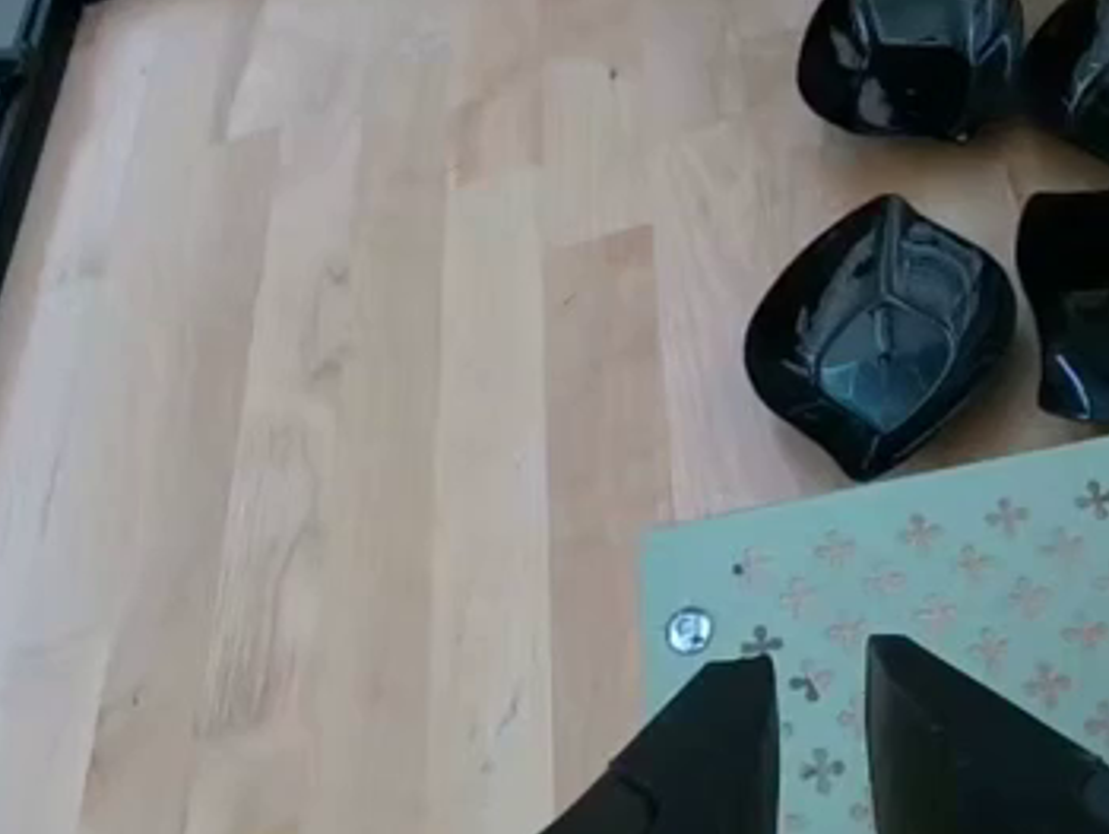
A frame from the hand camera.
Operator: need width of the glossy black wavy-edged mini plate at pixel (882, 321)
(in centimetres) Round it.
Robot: 8 centimetres
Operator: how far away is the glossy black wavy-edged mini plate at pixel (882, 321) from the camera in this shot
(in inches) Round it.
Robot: 13 inches
